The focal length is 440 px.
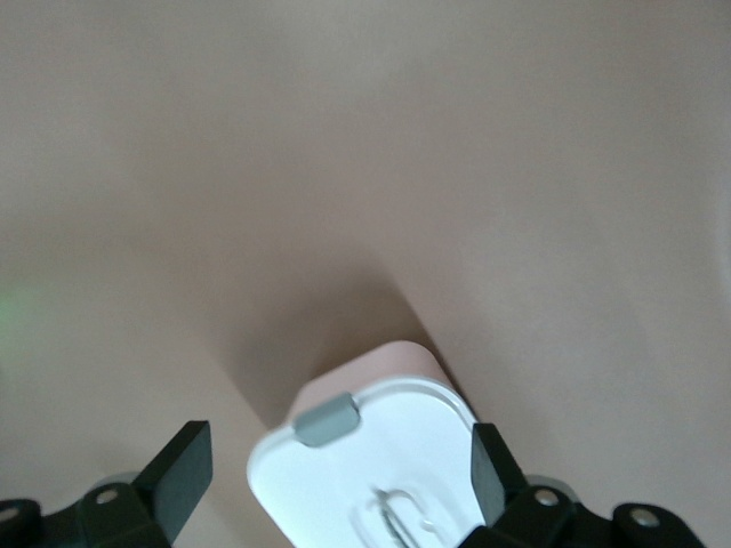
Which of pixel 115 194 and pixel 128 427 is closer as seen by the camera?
pixel 115 194

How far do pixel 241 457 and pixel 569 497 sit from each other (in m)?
0.601

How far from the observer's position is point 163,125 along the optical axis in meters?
0.486

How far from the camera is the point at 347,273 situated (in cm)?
53.0

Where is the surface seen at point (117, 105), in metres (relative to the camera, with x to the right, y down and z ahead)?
(-0.276, -0.190, 0.481)

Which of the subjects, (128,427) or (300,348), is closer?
(300,348)

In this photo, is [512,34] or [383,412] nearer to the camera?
[383,412]

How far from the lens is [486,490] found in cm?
13.1

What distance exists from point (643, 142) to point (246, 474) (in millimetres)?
656

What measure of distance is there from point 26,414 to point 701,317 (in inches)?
35.32

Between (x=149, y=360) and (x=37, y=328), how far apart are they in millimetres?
150

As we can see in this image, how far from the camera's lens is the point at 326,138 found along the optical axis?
48.3 centimetres

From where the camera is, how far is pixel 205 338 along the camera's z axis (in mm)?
566

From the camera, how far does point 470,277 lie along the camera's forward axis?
525 millimetres

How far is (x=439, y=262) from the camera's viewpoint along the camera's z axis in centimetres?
52.1

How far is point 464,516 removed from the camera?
0.447 metres

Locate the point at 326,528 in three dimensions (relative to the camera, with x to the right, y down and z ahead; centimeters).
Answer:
(-4.5, 26.1, 46.0)

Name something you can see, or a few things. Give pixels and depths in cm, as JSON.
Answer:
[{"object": "grey clip", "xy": [329, 416], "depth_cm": 40.5}, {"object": "box", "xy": [384, 478], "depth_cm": 43.4}]
